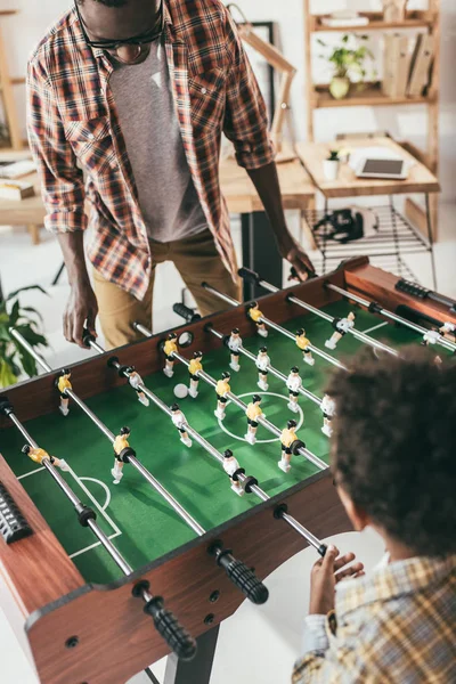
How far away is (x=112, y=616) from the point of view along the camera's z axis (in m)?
1.12

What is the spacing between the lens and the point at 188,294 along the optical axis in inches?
153

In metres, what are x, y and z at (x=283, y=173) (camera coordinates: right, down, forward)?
(0.26, -0.78, 3.22)

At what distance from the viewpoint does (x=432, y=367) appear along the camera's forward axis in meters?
1.04

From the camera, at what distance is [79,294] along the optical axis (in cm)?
201

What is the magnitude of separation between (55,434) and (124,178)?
0.82 m

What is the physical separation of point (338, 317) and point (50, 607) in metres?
1.19

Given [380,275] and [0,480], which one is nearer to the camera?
[0,480]

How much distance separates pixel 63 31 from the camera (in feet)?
5.99

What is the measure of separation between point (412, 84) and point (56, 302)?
2.57m

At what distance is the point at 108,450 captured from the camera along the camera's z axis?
5.09ft

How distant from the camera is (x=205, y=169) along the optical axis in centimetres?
212

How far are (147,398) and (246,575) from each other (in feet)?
2.16

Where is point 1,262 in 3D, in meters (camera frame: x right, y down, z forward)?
(-1.48, -0.52, 4.54)

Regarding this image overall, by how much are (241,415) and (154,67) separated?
1.04m

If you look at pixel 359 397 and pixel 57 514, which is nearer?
pixel 359 397

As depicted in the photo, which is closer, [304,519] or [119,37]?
[304,519]

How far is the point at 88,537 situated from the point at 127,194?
1.12 meters

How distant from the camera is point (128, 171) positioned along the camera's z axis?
6.75 feet

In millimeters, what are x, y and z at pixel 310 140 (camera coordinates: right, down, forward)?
(525, -1279, 4398)

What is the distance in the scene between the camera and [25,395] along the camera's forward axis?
1.64 meters

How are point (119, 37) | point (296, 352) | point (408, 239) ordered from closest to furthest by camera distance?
point (119, 37)
point (296, 352)
point (408, 239)

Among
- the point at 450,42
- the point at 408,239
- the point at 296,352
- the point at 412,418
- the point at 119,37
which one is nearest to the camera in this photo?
the point at 412,418
